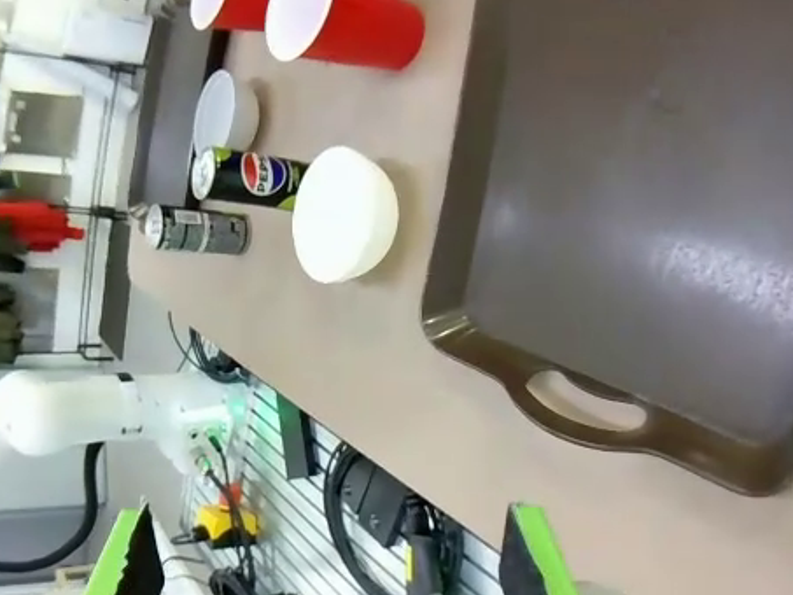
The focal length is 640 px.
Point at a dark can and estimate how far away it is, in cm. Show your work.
Position in the image: (226, 175)
Edges: (245, 202), (251, 153)
Size in the image = √((251 − 245)² + (202 − 153)²) = 49 px
Physical size ≈ 4.7 cm
Distance from the camera = focal length × physical size / size in the image = 640 × 4.7 / 49 = 61.4 cm
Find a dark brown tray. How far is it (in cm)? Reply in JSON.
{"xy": [653, 207], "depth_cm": 32.4}
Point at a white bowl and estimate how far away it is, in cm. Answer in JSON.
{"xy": [226, 123], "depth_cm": 72.4}
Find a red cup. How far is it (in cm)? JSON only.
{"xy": [331, 14], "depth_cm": 42.3}
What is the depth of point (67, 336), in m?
4.141
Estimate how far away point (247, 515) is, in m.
1.012
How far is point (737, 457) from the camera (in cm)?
27.5
